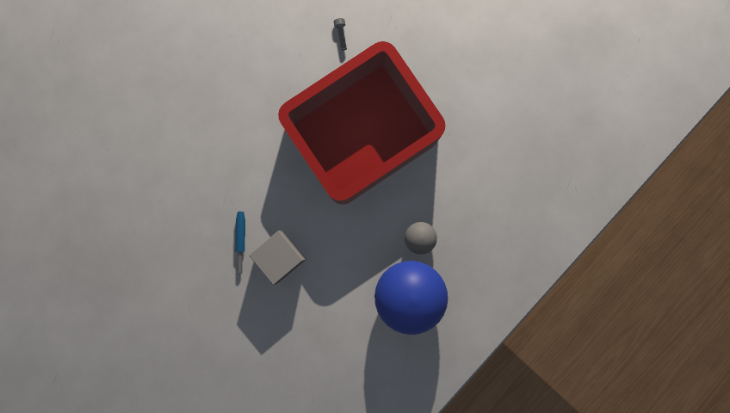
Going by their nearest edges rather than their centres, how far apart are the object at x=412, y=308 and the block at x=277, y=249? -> roughly 60 mm
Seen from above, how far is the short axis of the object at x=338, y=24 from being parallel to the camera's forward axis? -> roughly 80°
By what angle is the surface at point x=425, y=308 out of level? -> roughly 22°
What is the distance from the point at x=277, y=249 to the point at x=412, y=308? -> roughly 114 mm
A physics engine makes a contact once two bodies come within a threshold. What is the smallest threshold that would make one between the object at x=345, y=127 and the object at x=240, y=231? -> roughly 66 mm
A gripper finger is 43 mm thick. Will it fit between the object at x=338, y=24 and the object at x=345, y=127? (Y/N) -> N
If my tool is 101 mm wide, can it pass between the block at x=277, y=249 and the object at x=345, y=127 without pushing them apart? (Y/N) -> N
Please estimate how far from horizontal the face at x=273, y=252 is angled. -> roughly 0°
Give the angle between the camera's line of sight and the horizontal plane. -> roughly 86°
